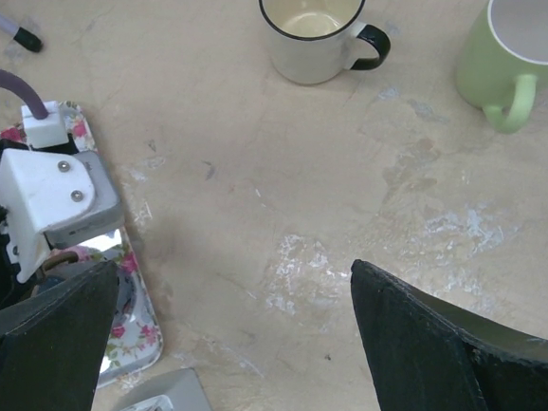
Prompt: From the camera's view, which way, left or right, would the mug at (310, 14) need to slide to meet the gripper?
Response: left

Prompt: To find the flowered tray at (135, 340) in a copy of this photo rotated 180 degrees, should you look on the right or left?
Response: right

